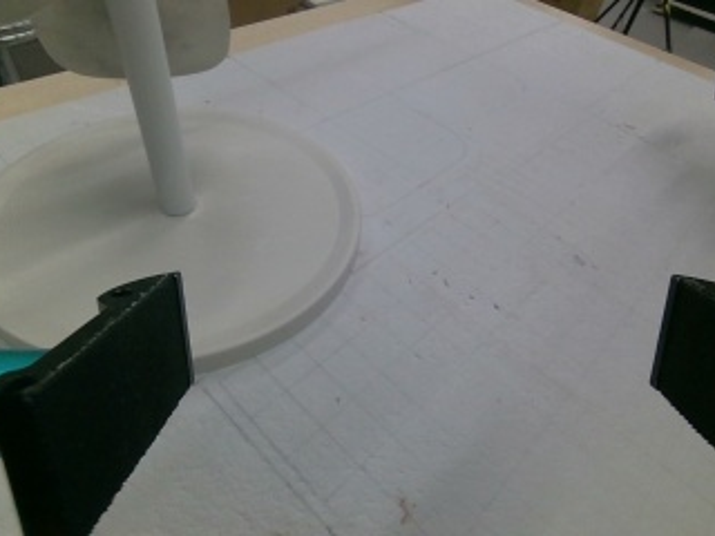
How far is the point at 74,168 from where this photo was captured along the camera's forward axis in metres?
0.288

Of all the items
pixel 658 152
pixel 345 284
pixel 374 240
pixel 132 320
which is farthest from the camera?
pixel 658 152

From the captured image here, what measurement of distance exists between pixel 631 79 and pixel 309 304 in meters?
0.453

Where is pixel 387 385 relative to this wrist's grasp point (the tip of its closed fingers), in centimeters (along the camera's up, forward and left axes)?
(-4.8, 11.3, 0.0)

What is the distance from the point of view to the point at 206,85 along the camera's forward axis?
390 mm

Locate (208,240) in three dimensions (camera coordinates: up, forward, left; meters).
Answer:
(0.015, 0.261, 0.079)

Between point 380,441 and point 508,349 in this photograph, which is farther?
point 508,349

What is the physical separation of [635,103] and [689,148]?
74mm

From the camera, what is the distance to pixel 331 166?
1.043ft

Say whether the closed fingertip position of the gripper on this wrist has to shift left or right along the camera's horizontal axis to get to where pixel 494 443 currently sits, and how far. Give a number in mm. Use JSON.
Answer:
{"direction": "right", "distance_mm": 46}

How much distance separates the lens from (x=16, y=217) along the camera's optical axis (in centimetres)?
25.8

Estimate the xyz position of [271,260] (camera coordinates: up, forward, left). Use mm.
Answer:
(4, 257, 45)

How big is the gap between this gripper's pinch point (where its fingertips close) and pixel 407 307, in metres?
0.147

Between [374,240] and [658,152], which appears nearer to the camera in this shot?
[374,240]

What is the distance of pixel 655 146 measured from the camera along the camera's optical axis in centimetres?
40.2

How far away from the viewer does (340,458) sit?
20.0cm

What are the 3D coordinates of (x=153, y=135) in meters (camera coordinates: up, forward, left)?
(0.064, 0.236, 0.099)

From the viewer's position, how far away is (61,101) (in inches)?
13.96

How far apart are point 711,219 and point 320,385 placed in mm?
309

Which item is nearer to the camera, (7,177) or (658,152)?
(7,177)

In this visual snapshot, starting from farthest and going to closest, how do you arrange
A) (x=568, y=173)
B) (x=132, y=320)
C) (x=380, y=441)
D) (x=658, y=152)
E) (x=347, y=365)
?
(x=658, y=152)
(x=568, y=173)
(x=347, y=365)
(x=380, y=441)
(x=132, y=320)

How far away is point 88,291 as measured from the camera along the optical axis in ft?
0.756

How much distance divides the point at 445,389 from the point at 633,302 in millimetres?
135

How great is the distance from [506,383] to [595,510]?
63 mm

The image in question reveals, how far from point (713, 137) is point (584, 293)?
10.80 inches

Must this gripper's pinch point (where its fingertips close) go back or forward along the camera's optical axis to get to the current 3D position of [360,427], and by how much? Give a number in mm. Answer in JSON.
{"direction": "forward", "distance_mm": 98}

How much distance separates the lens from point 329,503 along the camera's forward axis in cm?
18.8
